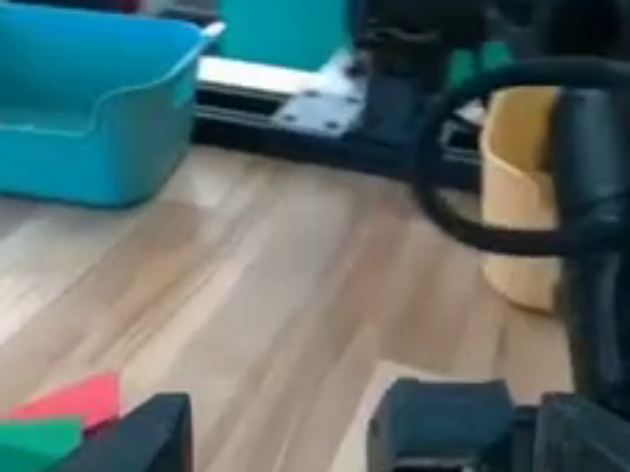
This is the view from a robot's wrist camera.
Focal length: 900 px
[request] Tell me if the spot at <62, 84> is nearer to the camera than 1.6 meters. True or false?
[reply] True
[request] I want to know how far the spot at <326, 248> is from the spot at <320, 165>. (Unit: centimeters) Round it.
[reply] Approximately 12 centimeters.
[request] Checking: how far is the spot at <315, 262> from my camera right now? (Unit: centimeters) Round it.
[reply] 50 centimeters from the camera.
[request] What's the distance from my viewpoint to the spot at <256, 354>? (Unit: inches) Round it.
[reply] 16 inches.
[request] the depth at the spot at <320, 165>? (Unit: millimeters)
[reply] 611 millimeters.
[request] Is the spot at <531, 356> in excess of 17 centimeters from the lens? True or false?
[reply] True
